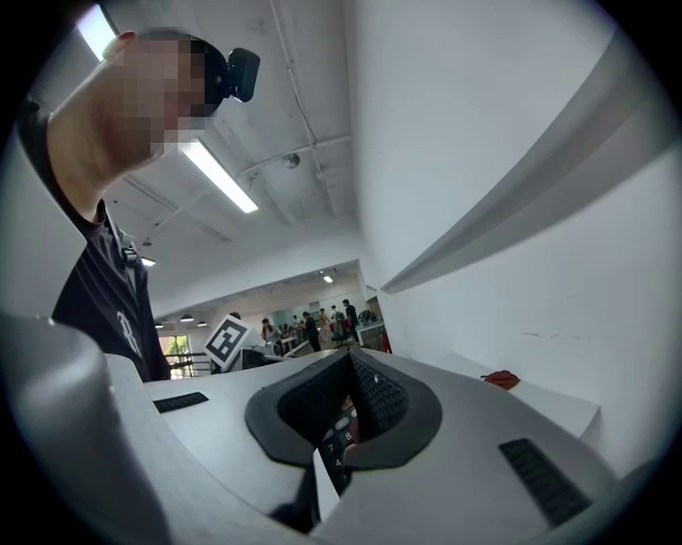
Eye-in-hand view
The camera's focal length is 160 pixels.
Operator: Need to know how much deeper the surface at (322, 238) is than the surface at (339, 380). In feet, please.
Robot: Something like 8.4 feet.
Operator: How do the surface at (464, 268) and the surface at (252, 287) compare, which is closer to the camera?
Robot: That's the surface at (464, 268).
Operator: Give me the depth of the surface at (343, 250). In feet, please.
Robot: The camera is 8.5 feet from the surface at (343, 250).
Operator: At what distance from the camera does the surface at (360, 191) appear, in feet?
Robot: Close to 5.7 feet.
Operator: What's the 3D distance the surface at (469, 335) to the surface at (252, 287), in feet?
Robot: That's roughly 9.4 feet.
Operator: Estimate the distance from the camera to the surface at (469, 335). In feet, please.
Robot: Roughly 2.3 feet from the viewpoint.
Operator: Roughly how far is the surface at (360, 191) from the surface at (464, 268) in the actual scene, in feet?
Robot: It's about 4.8 feet.
